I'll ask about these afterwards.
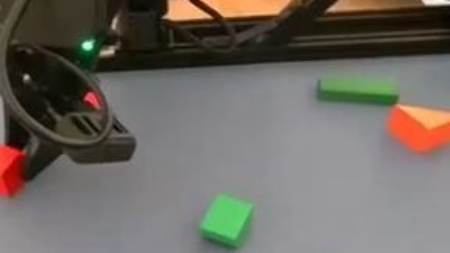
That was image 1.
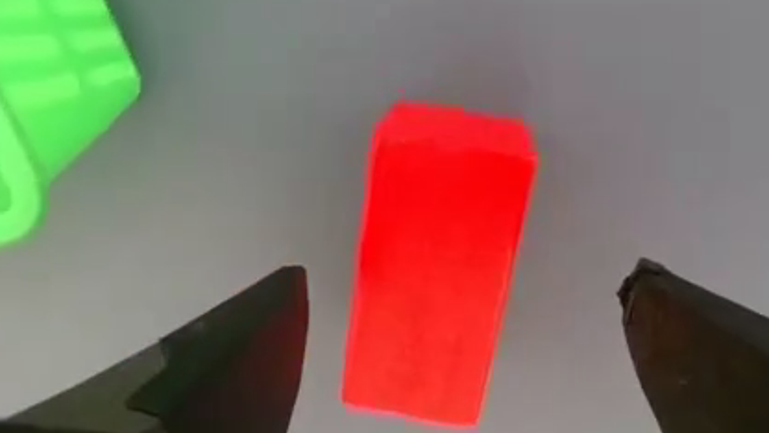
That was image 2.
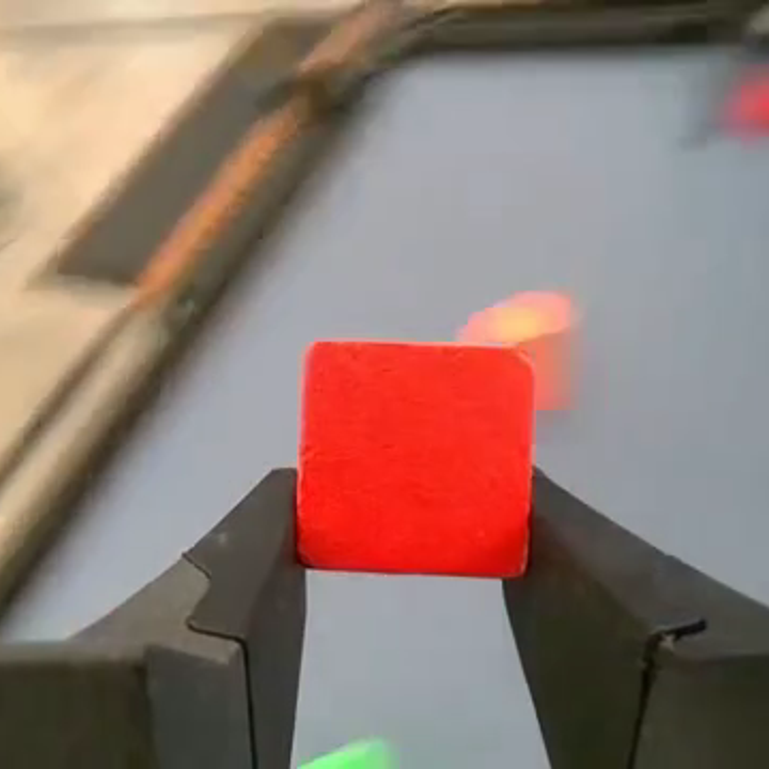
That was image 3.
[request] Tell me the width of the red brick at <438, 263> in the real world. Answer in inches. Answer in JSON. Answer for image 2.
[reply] {"result_in": 1.2}
